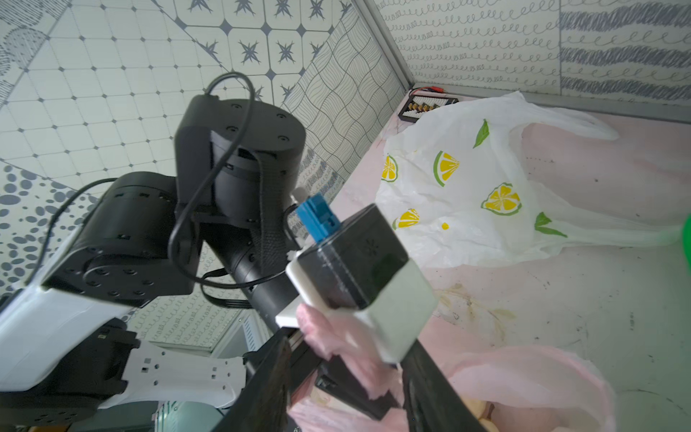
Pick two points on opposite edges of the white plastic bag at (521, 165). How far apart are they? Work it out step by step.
Physical size ≈ 27.1 cm
Edges: (512, 93), (533, 259)
Size in the image = √((533 − 512)² + (259 − 93)²) = 167 px
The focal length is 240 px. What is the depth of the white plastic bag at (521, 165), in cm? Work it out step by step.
Distance = focal length × physical size / size in the image = 240 × 27.1 / 167 = 38.9 cm
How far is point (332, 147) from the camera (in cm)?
71.4
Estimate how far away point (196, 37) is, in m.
0.463
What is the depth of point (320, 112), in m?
0.652
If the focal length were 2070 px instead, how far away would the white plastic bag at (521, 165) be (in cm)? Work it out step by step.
Distance = focal length × physical size / size in the image = 2070 × 27.1 / 167 = 335.9 cm
